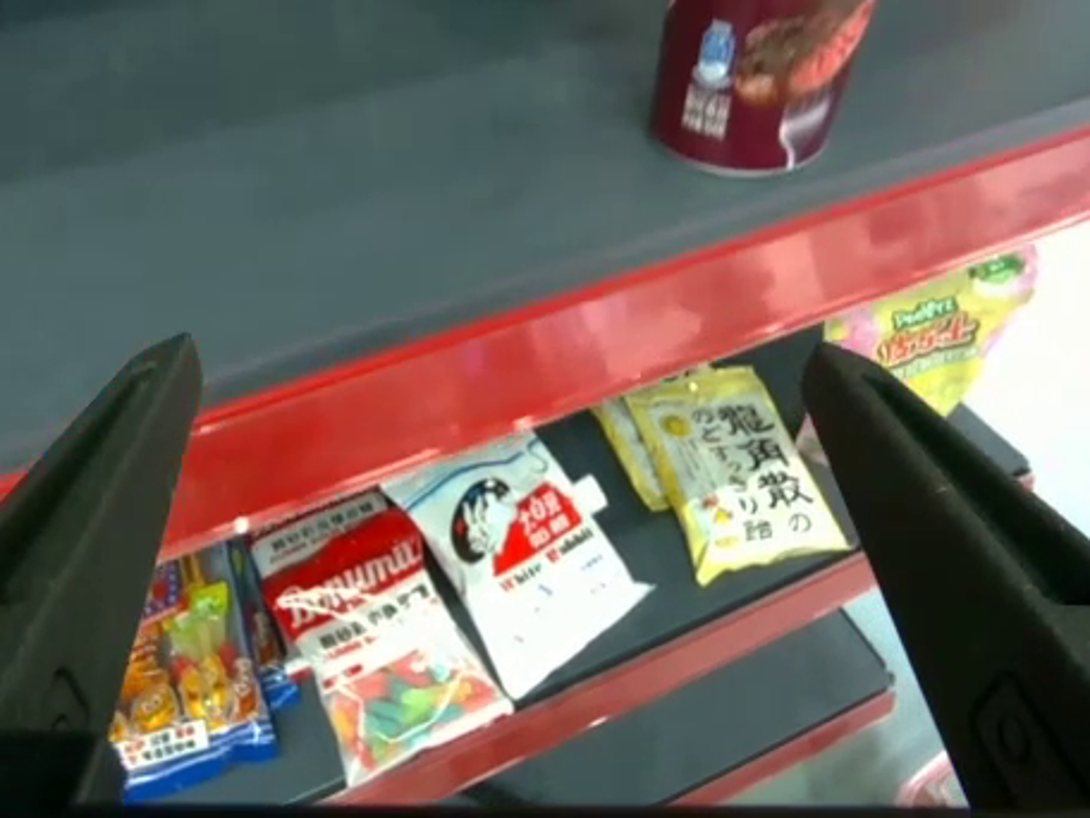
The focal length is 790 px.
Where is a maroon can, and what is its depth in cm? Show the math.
Location: (770, 15)
Endpoints: (662, 41), (846, 72)
Size in the image = √((846 - 662)² + (72 - 41)²) = 187 px
True size ≈ 6.0 cm
Distance from the camera = focal length · true size / size in the image = 790 · 6.0 / 187 = 25.3 cm
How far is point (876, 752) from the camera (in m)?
1.018
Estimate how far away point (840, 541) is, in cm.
63.5
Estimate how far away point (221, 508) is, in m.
0.234
